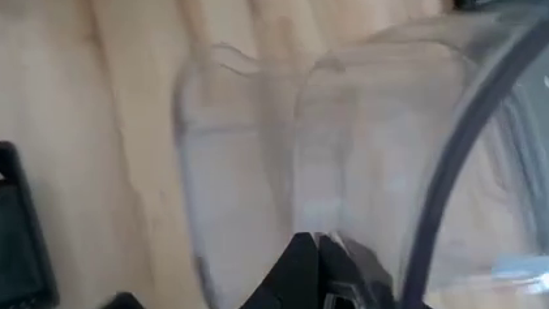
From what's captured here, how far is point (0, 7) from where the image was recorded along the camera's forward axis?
1.129 ft

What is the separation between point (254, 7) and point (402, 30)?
15.9cm

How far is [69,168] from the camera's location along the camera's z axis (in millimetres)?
323

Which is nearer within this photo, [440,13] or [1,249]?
[1,249]

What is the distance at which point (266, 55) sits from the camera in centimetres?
40.6

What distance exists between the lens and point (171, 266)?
0.324 metres

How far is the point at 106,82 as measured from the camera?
0.353 meters

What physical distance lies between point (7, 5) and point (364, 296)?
38.7cm

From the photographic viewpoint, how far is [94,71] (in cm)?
35.2

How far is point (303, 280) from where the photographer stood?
0.249 ft

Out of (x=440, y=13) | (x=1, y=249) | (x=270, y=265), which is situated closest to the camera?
(x=1, y=249)

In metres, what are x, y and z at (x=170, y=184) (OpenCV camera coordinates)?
(-0.085, 0.025, 0.343)

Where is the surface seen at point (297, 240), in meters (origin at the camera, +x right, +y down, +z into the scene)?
(0.006, 0.021, 0.100)

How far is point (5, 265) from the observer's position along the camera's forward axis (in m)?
0.289

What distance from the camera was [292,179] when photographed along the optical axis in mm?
377

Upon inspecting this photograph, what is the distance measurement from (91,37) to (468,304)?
41.6cm

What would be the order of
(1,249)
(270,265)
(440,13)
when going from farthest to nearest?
(440,13) > (270,265) > (1,249)

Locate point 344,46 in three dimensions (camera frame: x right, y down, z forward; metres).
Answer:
(0.072, -0.110, 0.436)

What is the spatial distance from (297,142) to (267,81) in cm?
6.4

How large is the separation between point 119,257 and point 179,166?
85 mm

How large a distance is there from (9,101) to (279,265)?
1.054 ft

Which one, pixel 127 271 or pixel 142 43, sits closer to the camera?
pixel 127 271
